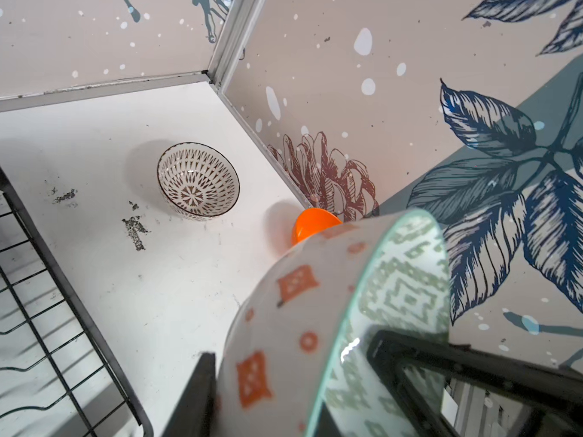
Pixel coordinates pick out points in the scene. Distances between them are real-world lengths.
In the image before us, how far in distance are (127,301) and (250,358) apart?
1.017 feet

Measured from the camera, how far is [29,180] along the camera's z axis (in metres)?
0.30

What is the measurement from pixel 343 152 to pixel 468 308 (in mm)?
317

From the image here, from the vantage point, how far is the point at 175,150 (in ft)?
1.25

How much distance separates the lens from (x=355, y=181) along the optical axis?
554 millimetres

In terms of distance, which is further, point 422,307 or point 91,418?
point 91,418

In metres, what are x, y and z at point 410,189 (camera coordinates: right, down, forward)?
(0.189, -0.046, 0.505)

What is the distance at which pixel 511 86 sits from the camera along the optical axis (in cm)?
38.3

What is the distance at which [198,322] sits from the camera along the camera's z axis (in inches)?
13.68

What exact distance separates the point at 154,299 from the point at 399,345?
286mm

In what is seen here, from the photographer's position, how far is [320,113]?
0.54m

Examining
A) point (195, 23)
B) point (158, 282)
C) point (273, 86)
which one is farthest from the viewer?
point (273, 86)

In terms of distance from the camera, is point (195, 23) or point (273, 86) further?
point (273, 86)

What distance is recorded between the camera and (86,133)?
1.216 feet

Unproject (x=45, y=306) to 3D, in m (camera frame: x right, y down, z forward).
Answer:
(-0.249, 0.084, 0.264)

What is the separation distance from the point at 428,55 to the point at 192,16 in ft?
1.28

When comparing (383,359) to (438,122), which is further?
(438,122)

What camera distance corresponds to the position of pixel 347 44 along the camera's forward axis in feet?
1.51

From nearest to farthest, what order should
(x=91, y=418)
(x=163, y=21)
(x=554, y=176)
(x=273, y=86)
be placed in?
(x=91, y=418), (x=554, y=176), (x=163, y=21), (x=273, y=86)

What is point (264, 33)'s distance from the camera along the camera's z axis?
1.765 ft

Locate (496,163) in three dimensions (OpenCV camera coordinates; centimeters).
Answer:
(26.5, -7.0, 42.6)

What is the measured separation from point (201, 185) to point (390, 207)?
0.33 metres

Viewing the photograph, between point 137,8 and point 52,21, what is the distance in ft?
0.40
